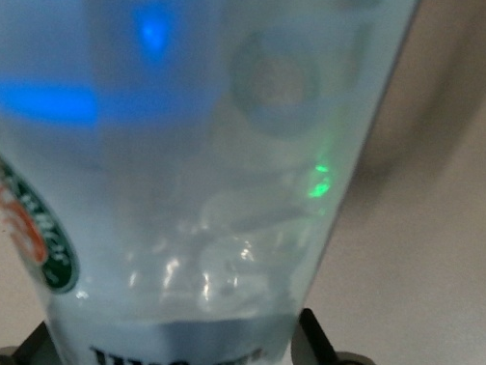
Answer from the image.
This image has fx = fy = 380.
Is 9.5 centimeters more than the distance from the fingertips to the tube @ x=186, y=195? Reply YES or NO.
NO
